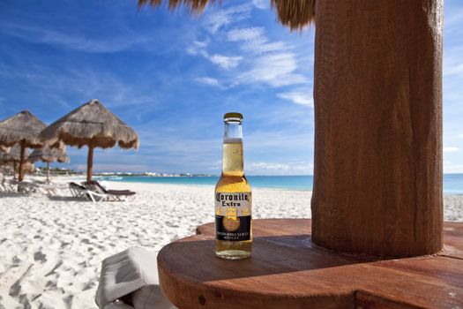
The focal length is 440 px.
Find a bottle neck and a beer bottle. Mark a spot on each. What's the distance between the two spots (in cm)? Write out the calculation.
Bottle neck: pixel (233, 149), depth ~ 57.9 cm
Beer bottle: pixel (233, 196), depth ~ 56.9 cm
Gap in the image plane ~ 6.1 cm
Depth gap = 57.9 - 56.9 = 1.0 cm
Total distance = sqrt(gap in the image plane**2 + depth gap**2) = sqrt(6.1**2 + 1.0**2) = 6.2 cm
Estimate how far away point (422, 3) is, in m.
0.571
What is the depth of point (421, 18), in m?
0.571
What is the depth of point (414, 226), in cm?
56.6
